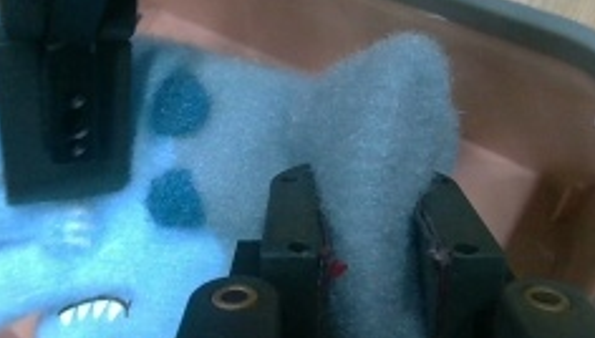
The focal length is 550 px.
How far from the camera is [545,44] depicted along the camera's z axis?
13.2 centimetres

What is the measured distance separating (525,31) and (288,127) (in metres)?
0.070

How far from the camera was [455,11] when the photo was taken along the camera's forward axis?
0.465 ft

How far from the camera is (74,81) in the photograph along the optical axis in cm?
9.9

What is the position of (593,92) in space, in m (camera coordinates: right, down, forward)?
(0.072, -0.019, 0.132)

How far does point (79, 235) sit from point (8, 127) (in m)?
0.024

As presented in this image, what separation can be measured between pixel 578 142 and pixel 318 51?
10.3 centimetres

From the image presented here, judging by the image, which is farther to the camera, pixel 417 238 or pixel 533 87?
pixel 533 87

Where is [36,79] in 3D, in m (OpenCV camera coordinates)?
(-0.046, -0.016, 0.099)

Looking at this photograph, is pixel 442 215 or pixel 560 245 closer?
pixel 442 215

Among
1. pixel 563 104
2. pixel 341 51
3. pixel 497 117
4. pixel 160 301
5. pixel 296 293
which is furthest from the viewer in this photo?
pixel 341 51

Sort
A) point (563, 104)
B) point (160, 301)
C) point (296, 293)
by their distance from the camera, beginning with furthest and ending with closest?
point (563, 104)
point (160, 301)
point (296, 293)

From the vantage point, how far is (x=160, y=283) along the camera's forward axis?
0.319 feet

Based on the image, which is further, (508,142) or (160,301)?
(508,142)

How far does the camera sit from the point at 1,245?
4.89 inches

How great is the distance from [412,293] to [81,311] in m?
0.062

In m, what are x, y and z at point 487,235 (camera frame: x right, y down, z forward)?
(0.027, 0.010, 0.077)

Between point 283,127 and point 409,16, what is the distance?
73 mm

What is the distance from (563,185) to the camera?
0.625 feet

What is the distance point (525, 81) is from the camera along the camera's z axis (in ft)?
0.489

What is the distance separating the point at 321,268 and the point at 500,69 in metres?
0.101

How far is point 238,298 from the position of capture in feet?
0.235

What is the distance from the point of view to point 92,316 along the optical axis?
0.101 m
